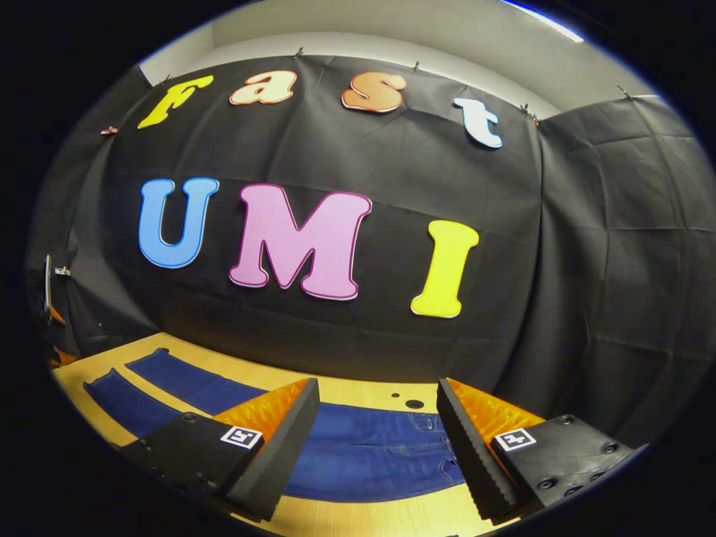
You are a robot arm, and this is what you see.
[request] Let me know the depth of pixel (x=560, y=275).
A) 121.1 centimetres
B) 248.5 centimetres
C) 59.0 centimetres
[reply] C
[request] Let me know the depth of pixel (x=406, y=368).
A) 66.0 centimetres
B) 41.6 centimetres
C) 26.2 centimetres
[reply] A
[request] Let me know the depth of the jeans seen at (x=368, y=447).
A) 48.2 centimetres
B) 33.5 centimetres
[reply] B
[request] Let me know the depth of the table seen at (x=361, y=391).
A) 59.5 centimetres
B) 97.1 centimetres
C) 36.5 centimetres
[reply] A
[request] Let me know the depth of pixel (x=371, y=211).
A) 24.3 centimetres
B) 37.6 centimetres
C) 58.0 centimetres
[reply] C
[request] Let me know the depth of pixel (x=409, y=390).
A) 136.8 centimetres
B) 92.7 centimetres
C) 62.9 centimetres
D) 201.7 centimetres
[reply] C
